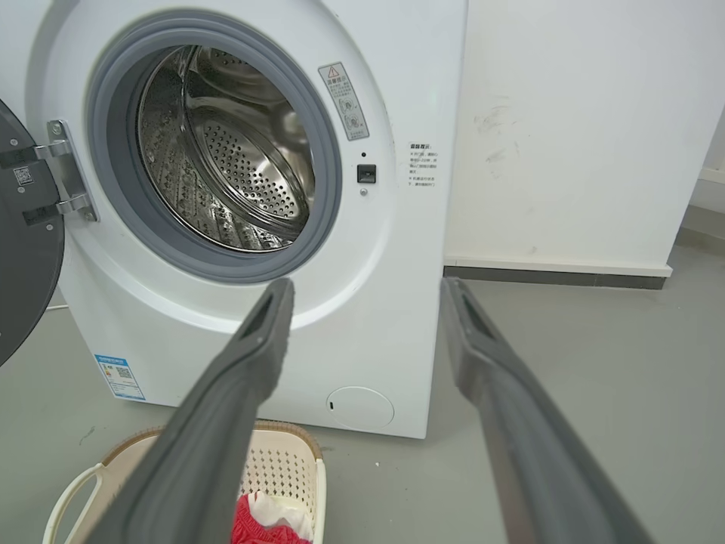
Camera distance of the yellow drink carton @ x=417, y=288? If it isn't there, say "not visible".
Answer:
not visible
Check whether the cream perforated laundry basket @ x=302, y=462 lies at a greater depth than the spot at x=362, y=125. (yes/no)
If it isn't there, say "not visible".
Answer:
Yes.
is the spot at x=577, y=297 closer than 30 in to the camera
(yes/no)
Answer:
No.
